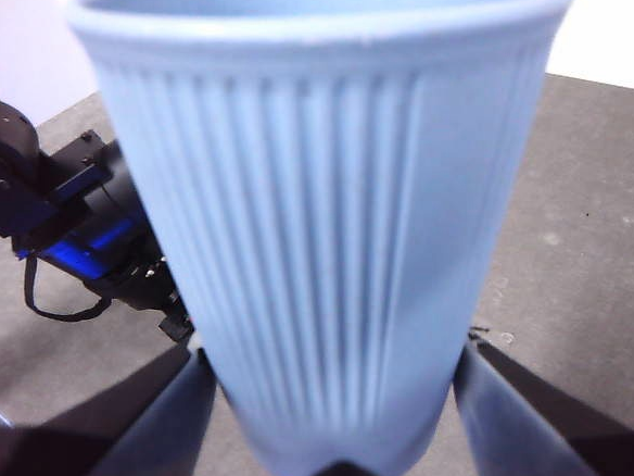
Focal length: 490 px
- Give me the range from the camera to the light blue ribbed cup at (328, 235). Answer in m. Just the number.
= 0.065
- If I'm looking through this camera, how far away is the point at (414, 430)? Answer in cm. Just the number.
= 10.9
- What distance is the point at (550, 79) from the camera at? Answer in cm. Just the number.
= 72.6
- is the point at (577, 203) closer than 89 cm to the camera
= yes
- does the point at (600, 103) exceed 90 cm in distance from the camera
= no
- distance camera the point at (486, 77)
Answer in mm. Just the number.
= 55
